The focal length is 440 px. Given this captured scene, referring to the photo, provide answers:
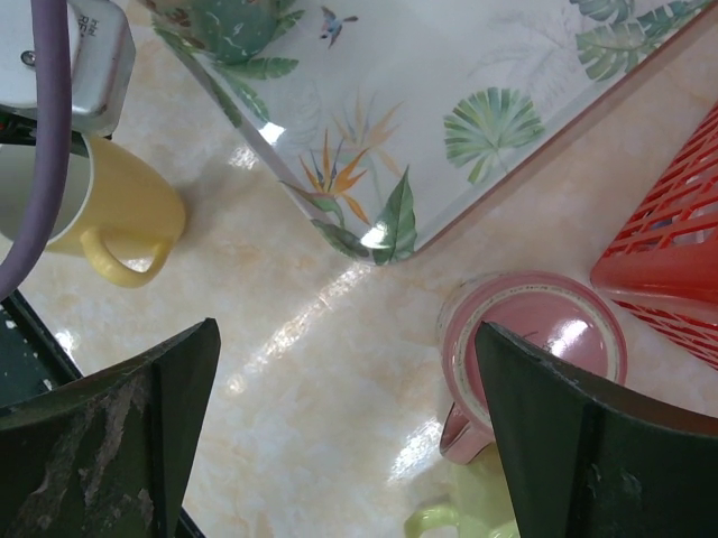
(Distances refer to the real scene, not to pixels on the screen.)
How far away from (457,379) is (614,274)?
0.12 m

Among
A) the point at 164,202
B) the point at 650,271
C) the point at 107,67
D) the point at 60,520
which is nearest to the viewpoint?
the point at 60,520

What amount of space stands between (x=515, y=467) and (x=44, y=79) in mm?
158

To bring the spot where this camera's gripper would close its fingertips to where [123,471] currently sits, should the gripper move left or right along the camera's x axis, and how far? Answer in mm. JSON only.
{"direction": "left", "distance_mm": 43}

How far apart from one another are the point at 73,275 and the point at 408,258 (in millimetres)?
286

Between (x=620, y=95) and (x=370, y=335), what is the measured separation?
25.0cm

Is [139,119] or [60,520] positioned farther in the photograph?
[139,119]

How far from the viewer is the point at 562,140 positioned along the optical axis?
0.32 metres

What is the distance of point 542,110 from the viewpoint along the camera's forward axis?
314mm

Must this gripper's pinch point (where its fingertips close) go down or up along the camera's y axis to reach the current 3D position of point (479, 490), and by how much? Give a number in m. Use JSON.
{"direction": "down", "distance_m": 0.103}

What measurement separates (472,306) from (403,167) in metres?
0.15

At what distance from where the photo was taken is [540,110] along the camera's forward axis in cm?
31.4

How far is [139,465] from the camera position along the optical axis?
0.305ft

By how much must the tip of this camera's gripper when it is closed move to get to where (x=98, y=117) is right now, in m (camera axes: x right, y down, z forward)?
(-0.086, -0.074, 0.001)

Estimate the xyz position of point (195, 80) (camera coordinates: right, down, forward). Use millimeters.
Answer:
(-135, -159, 361)

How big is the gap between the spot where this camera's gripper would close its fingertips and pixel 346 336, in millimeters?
190

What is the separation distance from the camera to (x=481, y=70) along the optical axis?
320 millimetres

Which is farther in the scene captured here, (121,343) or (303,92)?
(121,343)

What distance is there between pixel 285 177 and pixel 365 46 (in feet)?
0.38

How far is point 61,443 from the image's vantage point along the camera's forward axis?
0.07m

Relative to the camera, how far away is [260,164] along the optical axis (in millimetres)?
350

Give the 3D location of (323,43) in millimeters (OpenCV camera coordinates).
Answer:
(-27, -178, 339)

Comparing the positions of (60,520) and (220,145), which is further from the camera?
(220,145)

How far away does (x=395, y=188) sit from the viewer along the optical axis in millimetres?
329

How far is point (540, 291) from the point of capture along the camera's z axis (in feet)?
0.67

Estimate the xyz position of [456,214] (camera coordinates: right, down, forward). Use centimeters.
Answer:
(7.0, -4.2, 31.5)

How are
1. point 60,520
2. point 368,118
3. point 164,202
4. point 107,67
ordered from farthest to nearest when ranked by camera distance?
point 368,118, point 164,202, point 107,67, point 60,520
